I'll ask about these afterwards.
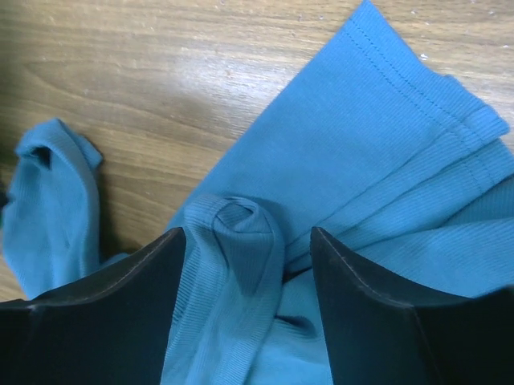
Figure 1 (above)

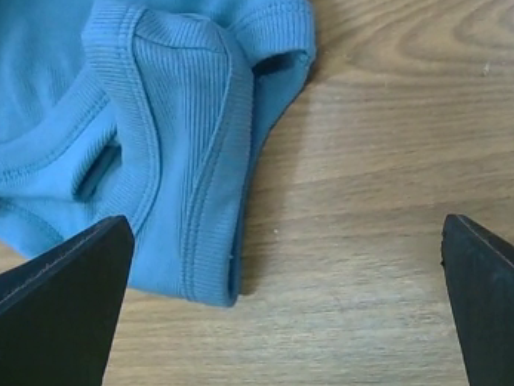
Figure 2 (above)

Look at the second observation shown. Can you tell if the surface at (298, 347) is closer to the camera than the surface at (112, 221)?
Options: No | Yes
No
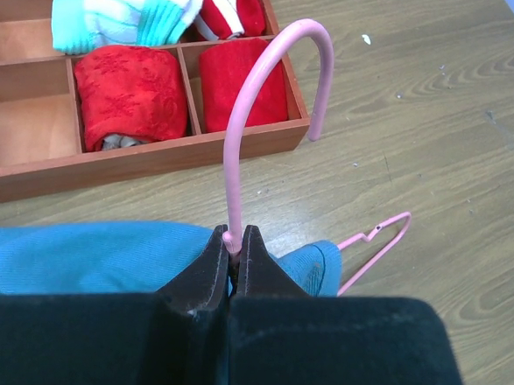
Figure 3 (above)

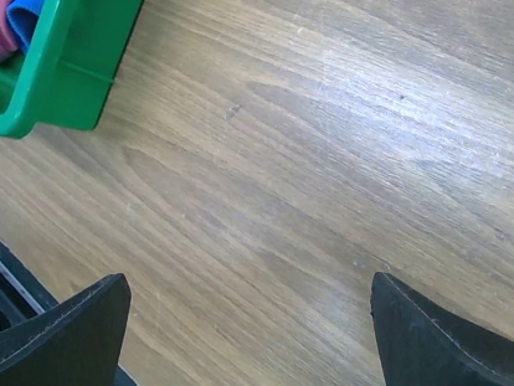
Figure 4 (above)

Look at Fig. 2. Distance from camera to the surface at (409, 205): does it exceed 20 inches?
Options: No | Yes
No
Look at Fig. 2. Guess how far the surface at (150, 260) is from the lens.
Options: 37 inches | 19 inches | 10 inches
10 inches
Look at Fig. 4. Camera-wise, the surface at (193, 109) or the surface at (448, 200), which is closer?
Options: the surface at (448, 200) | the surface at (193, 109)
the surface at (448, 200)
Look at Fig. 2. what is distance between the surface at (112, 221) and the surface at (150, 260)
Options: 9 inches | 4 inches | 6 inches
4 inches
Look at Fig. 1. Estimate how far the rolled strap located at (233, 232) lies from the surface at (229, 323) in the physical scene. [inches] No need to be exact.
2 inches
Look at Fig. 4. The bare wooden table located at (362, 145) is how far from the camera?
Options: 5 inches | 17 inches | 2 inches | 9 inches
9 inches
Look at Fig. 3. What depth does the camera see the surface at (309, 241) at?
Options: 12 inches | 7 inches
12 inches
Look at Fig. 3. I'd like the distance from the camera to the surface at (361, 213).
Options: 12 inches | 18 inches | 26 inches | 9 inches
12 inches
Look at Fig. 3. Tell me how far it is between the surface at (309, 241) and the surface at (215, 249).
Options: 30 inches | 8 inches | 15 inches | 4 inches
8 inches
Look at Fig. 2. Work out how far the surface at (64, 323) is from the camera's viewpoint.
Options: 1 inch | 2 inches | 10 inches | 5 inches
5 inches
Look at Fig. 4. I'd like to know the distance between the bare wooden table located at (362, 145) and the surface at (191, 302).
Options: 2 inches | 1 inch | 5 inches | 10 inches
5 inches
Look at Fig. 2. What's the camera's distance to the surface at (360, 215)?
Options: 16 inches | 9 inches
9 inches
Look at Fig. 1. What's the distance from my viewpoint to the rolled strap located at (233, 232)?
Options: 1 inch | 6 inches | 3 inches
6 inches
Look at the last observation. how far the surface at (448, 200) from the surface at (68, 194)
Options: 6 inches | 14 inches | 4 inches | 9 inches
9 inches
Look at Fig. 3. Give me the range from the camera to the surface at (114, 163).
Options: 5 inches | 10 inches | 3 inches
10 inches
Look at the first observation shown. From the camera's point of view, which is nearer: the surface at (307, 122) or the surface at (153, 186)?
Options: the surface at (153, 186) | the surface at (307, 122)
the surface at (307, 122)
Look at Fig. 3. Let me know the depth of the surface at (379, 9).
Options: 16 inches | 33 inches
16 inches
